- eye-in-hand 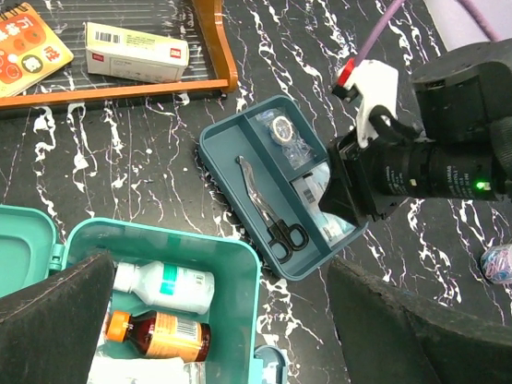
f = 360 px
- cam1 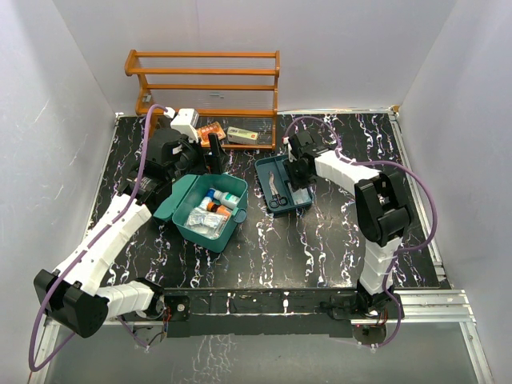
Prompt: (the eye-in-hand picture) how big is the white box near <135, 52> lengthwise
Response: My estimate is 11.1 cm.

